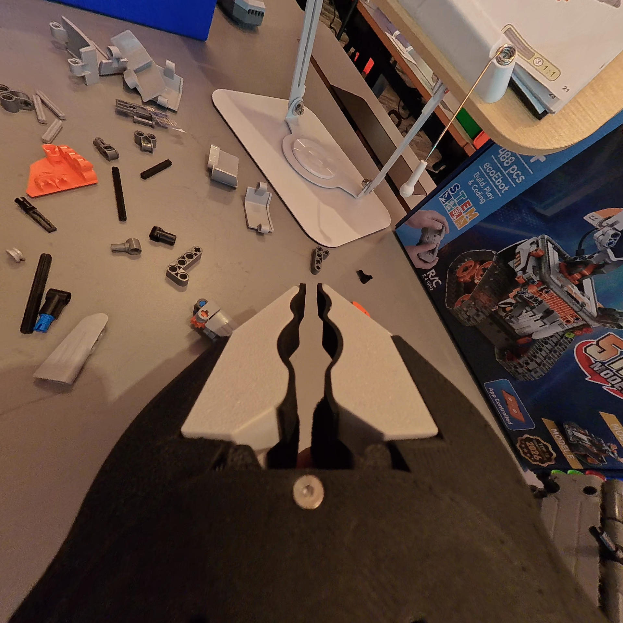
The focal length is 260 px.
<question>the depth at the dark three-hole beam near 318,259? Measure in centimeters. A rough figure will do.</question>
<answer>It's about 25cm away.</answer>
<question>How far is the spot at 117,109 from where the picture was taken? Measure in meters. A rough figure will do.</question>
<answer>Estimated at 0.22m.</answer>
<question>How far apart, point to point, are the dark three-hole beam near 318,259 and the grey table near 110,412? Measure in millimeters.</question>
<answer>It comes to 192mm.</answer>
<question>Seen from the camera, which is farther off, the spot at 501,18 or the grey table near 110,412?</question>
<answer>That's the spot at 501,18.</answer>
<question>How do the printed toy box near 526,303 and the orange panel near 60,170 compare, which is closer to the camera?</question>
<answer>the orange panel</answer>
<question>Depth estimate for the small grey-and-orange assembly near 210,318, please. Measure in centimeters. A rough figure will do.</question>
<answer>Somewhere near 16cm.</answer>
